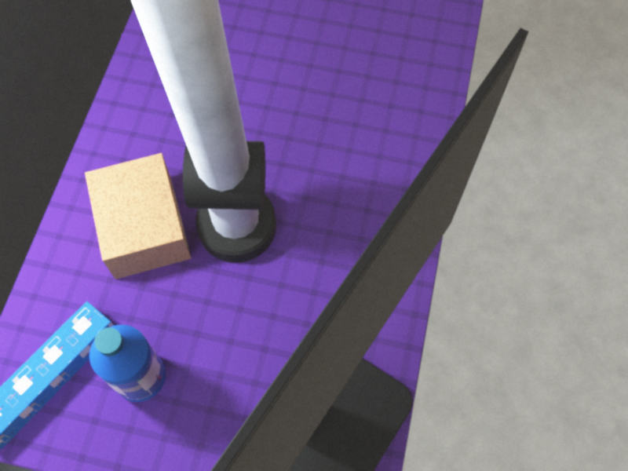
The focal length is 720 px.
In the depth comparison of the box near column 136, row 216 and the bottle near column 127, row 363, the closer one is the bottle.
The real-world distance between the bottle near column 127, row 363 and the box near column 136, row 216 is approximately 23.1 cm.
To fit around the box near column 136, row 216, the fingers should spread 11.2 cm.
